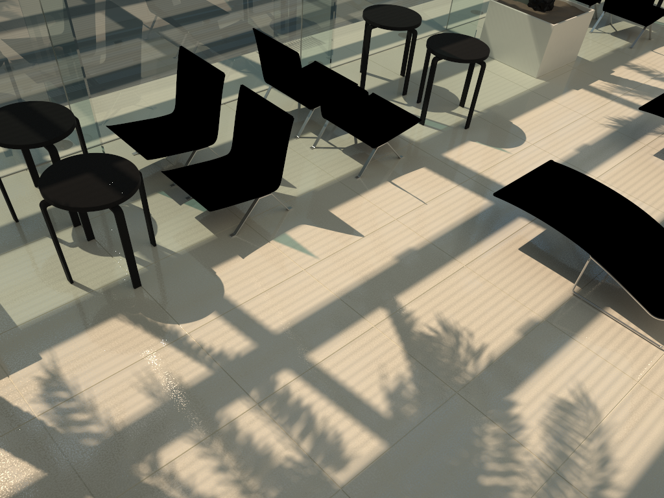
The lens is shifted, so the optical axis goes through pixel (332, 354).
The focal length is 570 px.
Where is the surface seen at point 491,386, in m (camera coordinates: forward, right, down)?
(4.06, 1.14, 0.23)

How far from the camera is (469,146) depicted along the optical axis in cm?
621

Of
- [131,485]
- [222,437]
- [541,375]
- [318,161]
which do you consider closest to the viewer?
[131,485]

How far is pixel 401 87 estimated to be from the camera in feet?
23.0

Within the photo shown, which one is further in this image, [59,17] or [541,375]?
[59,17]

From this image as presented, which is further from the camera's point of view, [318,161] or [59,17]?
[318,161]

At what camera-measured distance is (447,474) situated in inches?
141

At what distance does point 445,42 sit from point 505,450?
4617mm

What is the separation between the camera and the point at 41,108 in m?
4.57

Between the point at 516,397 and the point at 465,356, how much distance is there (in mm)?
480

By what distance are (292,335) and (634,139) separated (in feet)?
16.7

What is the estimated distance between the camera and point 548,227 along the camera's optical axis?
535 centimetres

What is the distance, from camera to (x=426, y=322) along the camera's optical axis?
4.42 metres

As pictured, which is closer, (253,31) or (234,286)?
(234,286)

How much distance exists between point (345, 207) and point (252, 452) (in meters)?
2.73

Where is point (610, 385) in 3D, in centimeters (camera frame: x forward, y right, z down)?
(415, 204, 23)

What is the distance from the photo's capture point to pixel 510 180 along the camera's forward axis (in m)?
5.83

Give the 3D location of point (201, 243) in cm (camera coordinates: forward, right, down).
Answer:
(482, -111, -94)

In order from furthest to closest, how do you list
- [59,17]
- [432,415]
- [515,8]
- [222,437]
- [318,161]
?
[515,8]
[318,161]
[59,17]
[432,415]
[222,437]

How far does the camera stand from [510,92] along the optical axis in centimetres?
715

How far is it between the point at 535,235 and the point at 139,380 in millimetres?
3726

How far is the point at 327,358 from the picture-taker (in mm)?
4109

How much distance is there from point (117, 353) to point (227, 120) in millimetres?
3374
